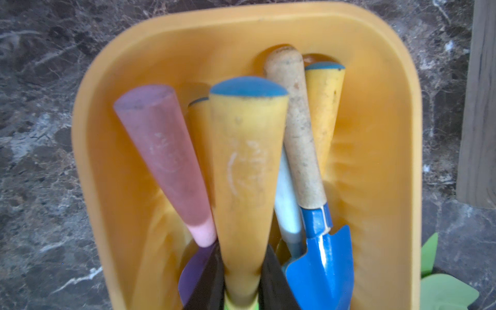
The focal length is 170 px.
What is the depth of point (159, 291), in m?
0.117
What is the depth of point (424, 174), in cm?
17.1
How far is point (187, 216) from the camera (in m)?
0.104
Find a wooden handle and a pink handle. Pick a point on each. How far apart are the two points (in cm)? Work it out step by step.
Wooden handle: at (285, 68), depth ≈ 9.1 cm
Pink handle: at (147, 109), depth ≈ 7.2 cm
Offset across the image ≈ 6.6 cm
Depth offset = 9.1 − 7.2 = 1.9 cm
Total distance = √(offset across the image² + depth offset²) = √(6.6² + 1.9²) = 6.9 cm
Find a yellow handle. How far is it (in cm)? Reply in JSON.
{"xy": [324, 73], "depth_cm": 9.8}
